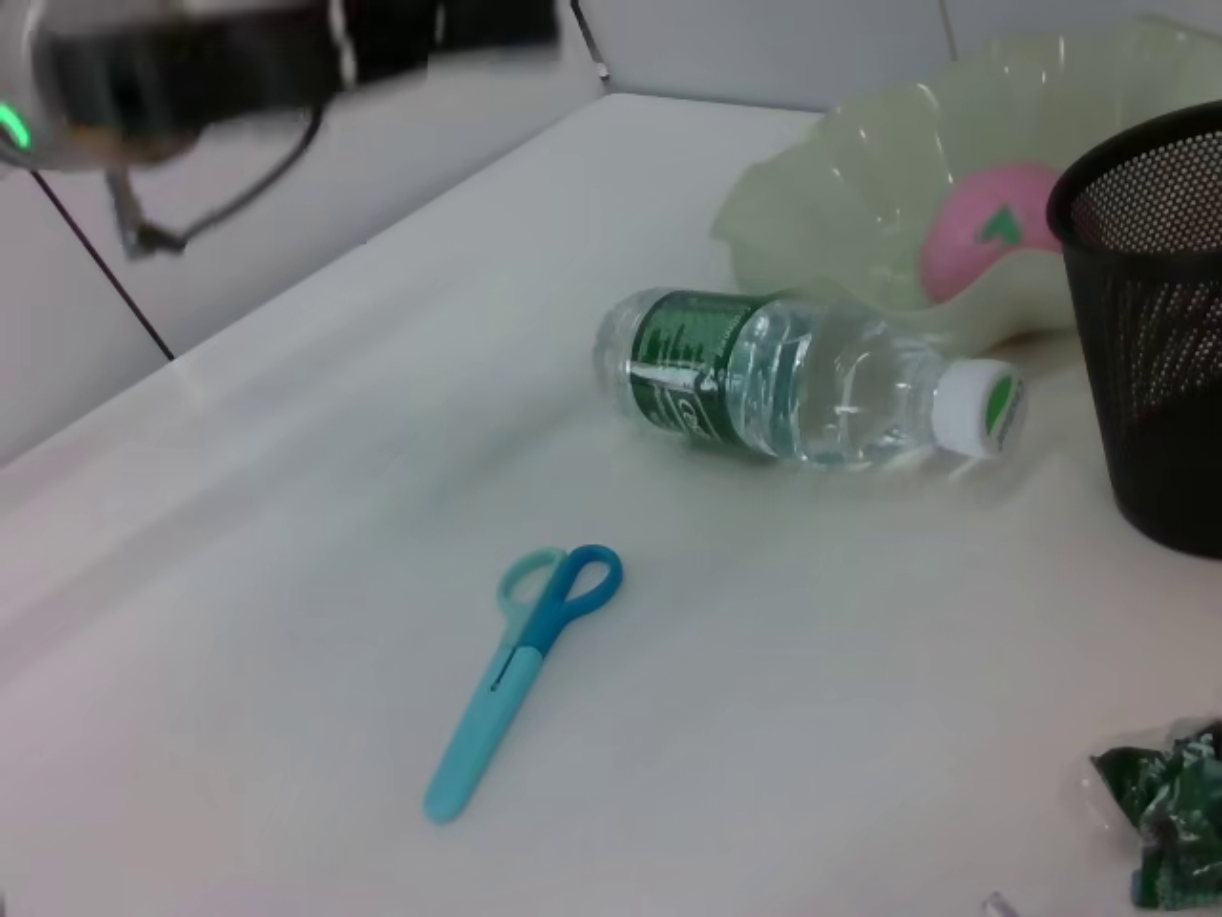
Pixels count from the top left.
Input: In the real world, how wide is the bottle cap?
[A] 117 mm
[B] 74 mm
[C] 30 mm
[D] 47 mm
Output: [C] 30 mm
